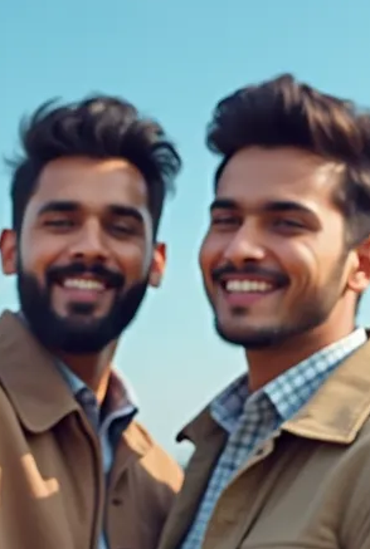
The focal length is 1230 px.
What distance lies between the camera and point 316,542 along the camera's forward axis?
262cm

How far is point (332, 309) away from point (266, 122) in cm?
54

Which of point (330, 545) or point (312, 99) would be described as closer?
point (330, 545)

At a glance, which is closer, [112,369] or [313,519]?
[313,519]

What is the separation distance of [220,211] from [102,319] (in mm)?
480

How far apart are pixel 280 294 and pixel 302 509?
664 mm

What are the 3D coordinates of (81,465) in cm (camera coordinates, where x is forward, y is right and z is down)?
(319, -27, 50)

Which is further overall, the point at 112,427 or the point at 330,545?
the point at 112,427

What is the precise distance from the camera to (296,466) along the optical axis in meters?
2.83

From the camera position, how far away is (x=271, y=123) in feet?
11.0

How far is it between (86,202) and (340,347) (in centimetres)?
92

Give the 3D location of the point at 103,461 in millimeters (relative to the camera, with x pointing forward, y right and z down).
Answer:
(3399, -225, 519)

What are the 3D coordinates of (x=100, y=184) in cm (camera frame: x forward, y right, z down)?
(368, -26, -27)

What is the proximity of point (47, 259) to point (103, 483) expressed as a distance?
0.71m

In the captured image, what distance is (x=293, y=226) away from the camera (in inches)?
128

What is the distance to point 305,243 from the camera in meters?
3.22

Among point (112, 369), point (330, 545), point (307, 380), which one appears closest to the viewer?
point (330, 545)

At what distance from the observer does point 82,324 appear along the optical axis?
3.48 meters

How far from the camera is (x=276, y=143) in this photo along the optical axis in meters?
3.36

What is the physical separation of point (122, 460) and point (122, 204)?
773mm

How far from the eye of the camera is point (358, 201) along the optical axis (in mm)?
3408

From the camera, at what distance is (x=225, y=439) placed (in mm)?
3321

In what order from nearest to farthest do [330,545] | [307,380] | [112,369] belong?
[330,545]
[307,380]
[112,369]
